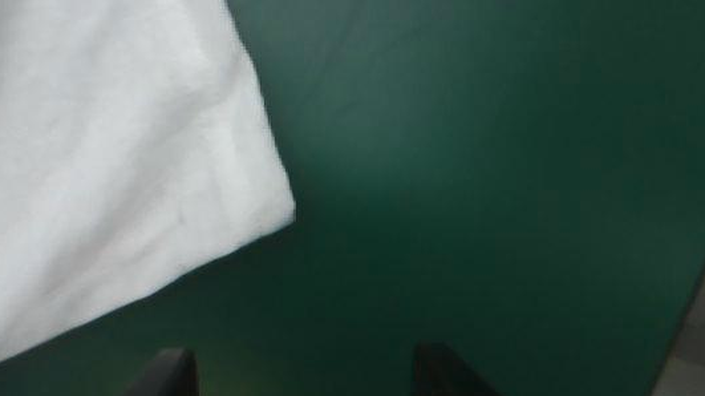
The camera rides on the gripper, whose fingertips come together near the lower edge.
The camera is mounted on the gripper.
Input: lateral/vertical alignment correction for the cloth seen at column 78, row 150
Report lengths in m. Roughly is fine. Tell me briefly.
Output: Slide 0.07 metres to the left and 0.02 metres up.
